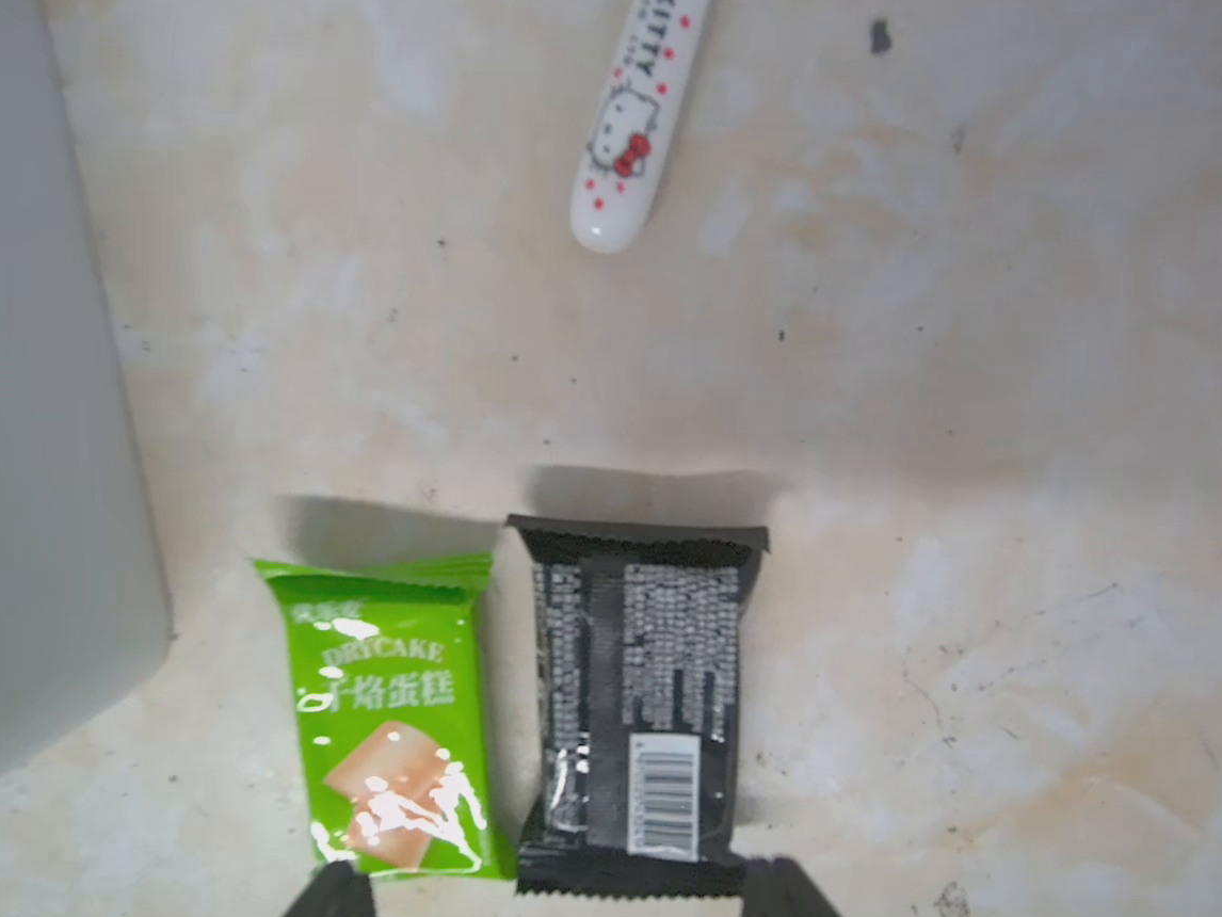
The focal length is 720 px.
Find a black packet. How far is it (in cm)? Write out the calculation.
Pixel: (637, 592)
Edges: (620, 896), (638, 524)
Size in pixels = sqrt((638 - 620)^2 + (896 - 524)^2) = 372 px
Physical size ≈ 7.5 cm
Depth = focal length * physical size / size in pixels = 720 * 7.5 / 372 = 14.5 cm
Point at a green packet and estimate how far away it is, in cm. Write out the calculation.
Pixel: (381, 631)
Edges: (373, 570), (396, 875)
Size in pixels = sqrt((396 - 373)^2 + (875 - 570)^2) = 306 px
Physical size ≈ 6.5 cm
Depth = focal length * physical size / size in pixels = 720 * 6.5 / 306 = 15.3 cm
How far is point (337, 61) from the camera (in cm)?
15.1
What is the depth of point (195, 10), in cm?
15.4
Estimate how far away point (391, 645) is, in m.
0.155
